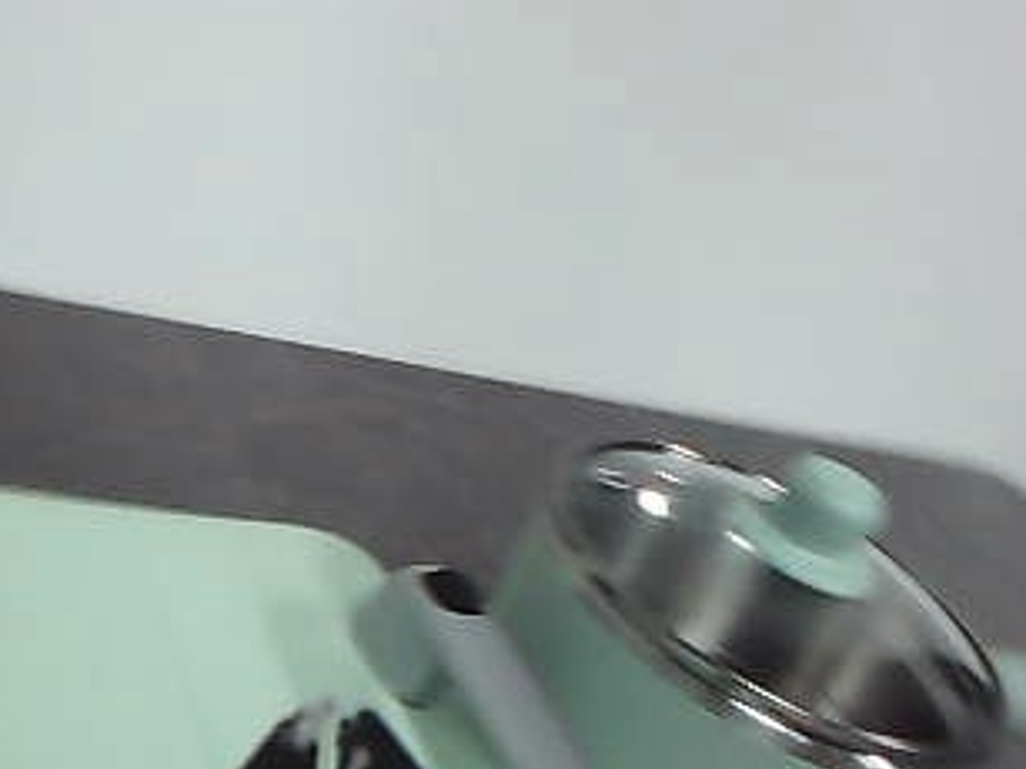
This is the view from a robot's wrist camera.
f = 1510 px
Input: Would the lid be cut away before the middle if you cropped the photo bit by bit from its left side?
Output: No.
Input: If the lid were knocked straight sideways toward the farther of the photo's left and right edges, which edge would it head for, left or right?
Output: Left.
